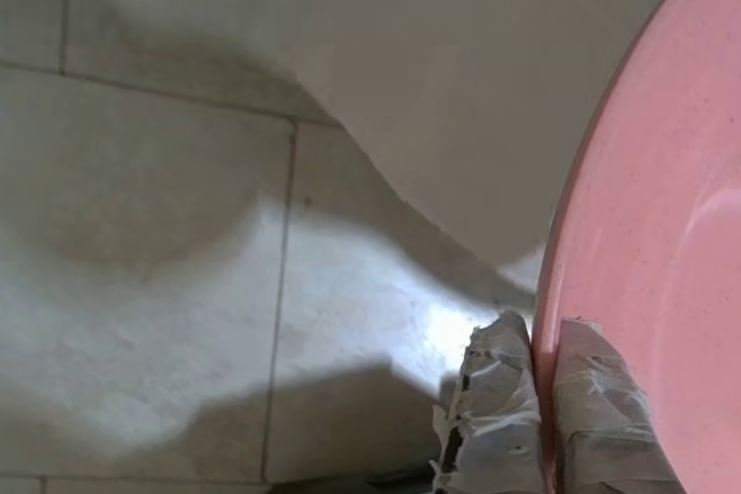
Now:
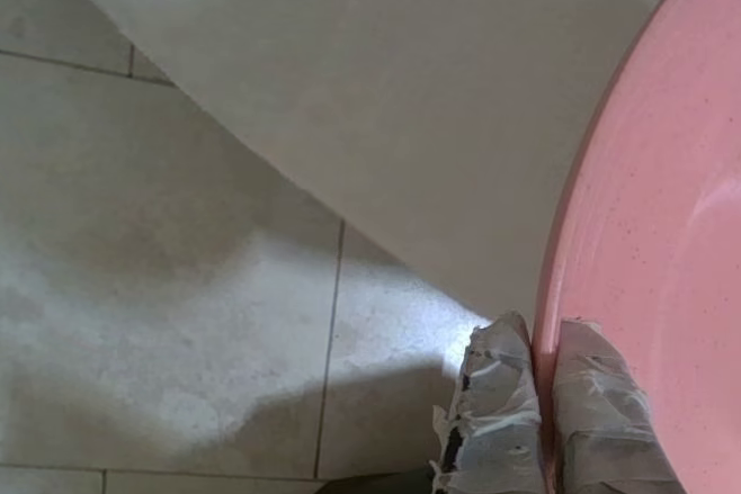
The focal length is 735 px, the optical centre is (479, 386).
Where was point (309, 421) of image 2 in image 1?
[255, 424]
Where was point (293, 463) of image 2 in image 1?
[239, 466]
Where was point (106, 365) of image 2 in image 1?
[43, 369]
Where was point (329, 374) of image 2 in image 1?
[275, 376]
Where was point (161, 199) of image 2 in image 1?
[97, 200]
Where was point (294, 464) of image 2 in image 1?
[240, 467]
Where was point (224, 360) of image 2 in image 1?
[166, 363]
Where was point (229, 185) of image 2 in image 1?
[167, 184]
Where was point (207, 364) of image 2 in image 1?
[148, 367]
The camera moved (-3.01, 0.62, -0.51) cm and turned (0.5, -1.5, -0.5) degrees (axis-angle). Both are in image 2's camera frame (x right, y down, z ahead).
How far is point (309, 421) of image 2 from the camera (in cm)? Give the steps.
Match in image 1: (255, 424)
Lens distortion: small
Corrected for the turn = (255, 424) rotated by (-0.5, 1.5, 0.5) degrees = (275, 428)
Disparity in x = 275 - 309 = -34 px
Pixels from centre = 275 - 479 = -204 px
Depth = (focal length × move right - pixels from centre × move ahead) / disparity = (735 × (-3.01) - (-204) × (-0.51)) / (-34) = (-2212.35 - 104.04) / (-34) = -2316.39 / (-34) = 68.1 cm
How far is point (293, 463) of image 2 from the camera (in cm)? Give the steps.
Match in image 1: (239, 466)
Lens distortion: small
Corrected for the turn = (239, 466) rotated by (-0.5, 1.5, 0.5) degrees = (259, 470)
Disparity in x = 259 - 293 = -34 px
Pixels from centre = 259 - 479 = -220 px
Depth = (focal length × move right - pixels from centre × move ahead) / disparity = (735 × (-3.01) - (-220) × (-0.51)) / (-34) = (-2212.35 - 112.2) / (-34) = -2324.55 / (-34) = 68.4 cm
